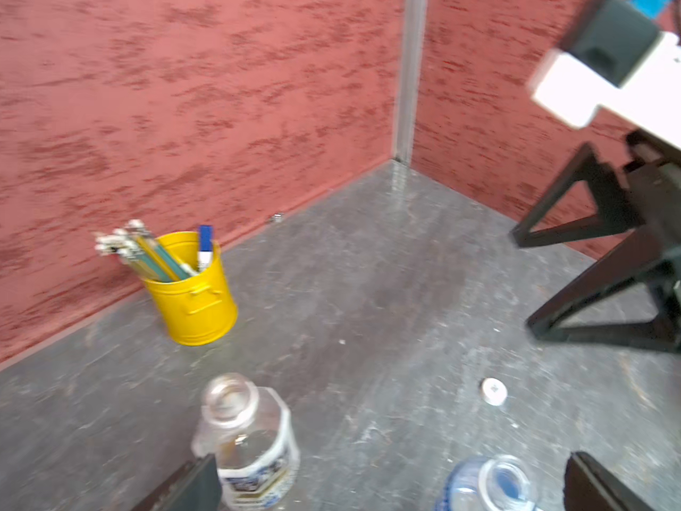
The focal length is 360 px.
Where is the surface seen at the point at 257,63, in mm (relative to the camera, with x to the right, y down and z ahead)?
(-125, -279, 593)

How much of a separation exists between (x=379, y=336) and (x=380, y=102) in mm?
538

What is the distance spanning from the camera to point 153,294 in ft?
1.532

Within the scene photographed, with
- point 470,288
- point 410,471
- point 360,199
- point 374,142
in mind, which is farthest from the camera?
point 374,142

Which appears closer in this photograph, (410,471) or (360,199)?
(410,471)

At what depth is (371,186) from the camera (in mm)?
812

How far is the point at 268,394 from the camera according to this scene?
0.276 metres

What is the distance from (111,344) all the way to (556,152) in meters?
0.807

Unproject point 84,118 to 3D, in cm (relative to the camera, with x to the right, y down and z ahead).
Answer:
(-30.0, -15.2, 47.8)

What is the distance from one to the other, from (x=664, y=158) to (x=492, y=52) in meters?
0.622

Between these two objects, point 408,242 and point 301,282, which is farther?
point 408,242

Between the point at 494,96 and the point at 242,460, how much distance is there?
746 millimetres

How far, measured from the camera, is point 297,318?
21.59 inches

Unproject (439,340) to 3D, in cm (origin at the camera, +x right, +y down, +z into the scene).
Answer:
(14.7, 11.7, 51.0)

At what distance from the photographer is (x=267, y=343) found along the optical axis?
1.704 feet

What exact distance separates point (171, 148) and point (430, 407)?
19.54 inches

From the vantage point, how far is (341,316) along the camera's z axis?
54.8cm

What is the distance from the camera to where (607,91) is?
14.9 centimetres

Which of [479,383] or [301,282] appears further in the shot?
[301,282]

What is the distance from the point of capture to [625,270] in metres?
0.144

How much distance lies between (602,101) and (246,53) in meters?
0.540

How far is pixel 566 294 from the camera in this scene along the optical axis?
0.168m

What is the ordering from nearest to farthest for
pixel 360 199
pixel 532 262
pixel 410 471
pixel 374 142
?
1. pixel 410 471
2. pixel 532 262
3. pixel 360 199
4. pixel 374 142
